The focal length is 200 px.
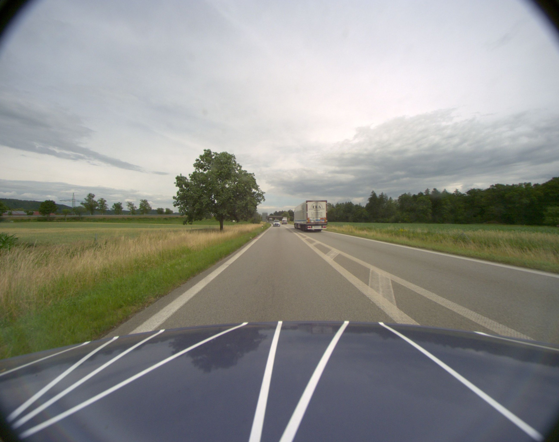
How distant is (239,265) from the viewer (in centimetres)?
760

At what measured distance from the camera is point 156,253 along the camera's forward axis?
8273 millimetres

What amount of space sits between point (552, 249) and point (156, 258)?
19.6 m

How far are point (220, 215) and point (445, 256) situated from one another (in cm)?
2237

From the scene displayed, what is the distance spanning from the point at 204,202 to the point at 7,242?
14374mm

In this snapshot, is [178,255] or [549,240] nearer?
[178,255]

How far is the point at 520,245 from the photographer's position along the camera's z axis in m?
11.5

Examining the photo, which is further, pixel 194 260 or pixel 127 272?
pixel 194 260

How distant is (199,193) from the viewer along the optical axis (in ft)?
80.5

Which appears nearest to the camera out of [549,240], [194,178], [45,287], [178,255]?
[45,287]

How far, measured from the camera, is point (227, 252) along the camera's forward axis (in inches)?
368

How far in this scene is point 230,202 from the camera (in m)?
26.6

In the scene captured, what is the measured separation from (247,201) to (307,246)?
57.9 feet

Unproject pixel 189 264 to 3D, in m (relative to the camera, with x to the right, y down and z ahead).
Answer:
(-3.46, 1.55, 7.44)

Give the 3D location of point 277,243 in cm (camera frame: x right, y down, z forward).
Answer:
(-25, 147, 1414)

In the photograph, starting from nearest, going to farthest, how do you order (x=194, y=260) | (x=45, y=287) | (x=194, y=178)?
(x=45, y=287), (x=194, y=260), (x=194, y=178)

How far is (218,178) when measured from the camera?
27994mm

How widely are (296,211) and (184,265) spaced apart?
2962cm

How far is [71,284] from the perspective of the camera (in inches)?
188

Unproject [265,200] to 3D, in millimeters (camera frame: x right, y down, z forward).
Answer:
(-2243, -3402, 29769)

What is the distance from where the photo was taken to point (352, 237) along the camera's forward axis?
17667 mm

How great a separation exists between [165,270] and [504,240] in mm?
18711
